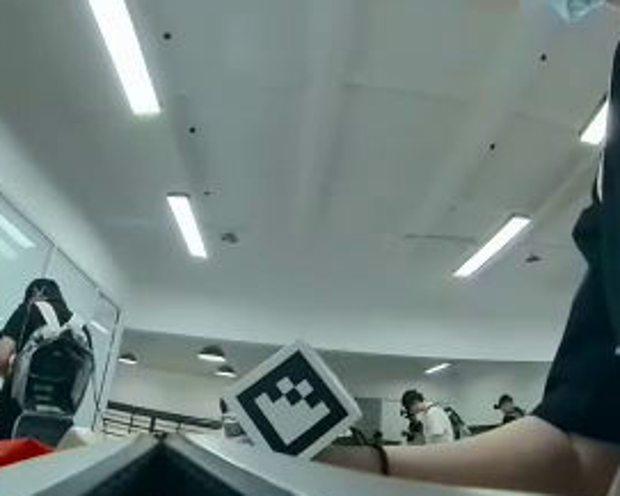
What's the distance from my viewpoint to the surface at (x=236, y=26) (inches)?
~95.9 in

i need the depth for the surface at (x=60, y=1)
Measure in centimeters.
~176.6 cm

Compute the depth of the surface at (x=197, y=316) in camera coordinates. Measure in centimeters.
~491.4 cm

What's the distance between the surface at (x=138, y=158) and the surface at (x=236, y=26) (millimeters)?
~1750 mm

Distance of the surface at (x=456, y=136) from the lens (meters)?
~3.622 m

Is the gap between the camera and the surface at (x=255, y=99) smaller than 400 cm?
Yes

